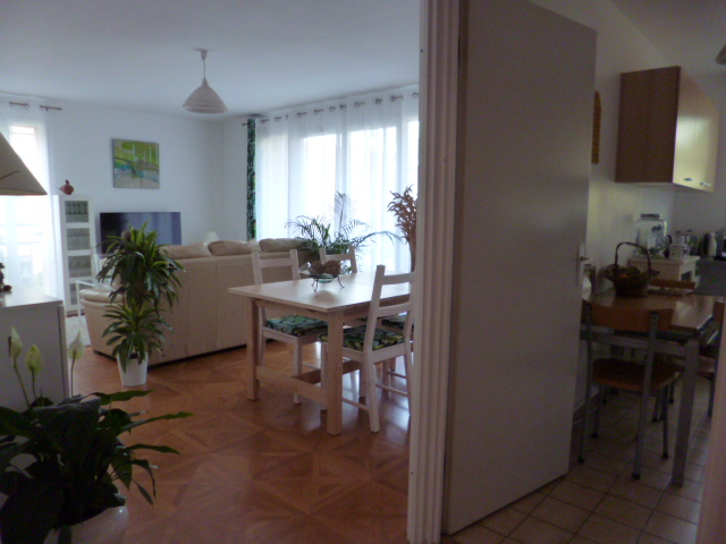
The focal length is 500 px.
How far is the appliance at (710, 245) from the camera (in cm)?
418.5
